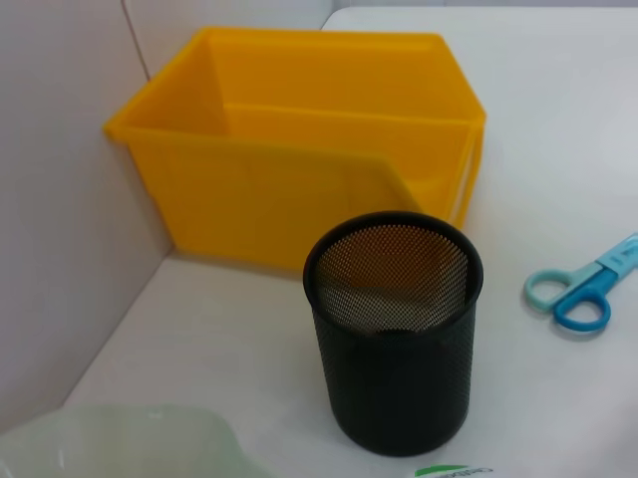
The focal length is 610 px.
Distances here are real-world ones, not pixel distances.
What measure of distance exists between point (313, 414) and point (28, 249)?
18.4cm

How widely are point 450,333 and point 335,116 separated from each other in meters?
0.25

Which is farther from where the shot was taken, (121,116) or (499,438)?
(121,116)

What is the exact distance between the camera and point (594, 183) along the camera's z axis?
0.46 m

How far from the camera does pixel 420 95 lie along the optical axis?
1.424ft

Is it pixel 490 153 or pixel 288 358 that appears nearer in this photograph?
pixel 288 358

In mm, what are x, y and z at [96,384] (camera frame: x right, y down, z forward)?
(-136, 91, 386)

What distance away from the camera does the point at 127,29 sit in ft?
1.28

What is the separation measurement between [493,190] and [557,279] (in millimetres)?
101

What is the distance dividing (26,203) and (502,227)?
31.2 centimetres

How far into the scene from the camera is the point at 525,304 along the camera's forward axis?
388 mm

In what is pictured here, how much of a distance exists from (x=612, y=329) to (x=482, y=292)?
0.254 ft

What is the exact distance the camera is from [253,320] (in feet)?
1.34

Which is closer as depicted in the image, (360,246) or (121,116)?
(360,246)

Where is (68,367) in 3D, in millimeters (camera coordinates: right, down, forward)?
(-151, 79, 380)

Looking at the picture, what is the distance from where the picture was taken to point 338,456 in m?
0.33

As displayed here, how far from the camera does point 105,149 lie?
38.5cm

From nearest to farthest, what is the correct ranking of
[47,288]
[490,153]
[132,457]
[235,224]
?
[132,457]
[47,288]
[235,224]
[490,153]

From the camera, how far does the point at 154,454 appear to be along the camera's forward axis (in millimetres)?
303

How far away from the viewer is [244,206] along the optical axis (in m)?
0.39

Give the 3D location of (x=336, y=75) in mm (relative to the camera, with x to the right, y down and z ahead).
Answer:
(18, -122, 445)

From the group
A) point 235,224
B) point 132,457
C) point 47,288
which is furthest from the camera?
point 235,224

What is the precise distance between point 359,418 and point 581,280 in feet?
0.58
